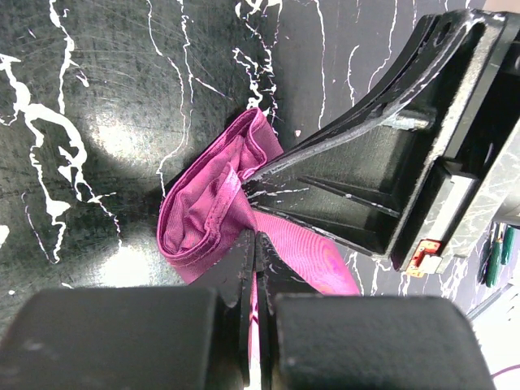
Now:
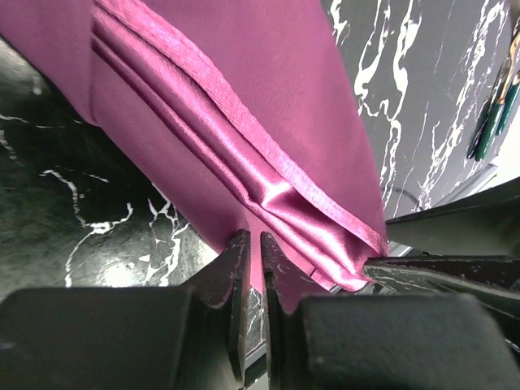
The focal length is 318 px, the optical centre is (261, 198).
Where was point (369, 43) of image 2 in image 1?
hidden
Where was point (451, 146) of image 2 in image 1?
[458, 278]
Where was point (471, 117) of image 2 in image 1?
[473, 254]
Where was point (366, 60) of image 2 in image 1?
hidden
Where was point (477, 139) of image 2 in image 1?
[484, 269]
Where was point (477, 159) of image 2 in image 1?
[488, 285]
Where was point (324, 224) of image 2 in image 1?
hidden
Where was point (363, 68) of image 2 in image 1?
hidden
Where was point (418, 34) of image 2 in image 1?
hidden
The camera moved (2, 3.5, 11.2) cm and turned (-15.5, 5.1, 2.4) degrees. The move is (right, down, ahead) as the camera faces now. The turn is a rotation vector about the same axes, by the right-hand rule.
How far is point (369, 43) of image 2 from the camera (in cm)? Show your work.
Same point in image 1: hidden, so can't triangulate
Depth ≈ 17.4 cm
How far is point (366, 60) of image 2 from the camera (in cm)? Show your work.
Same point in image 1: hidden, so can't triangulate
Depth ≈ 17.9 cm
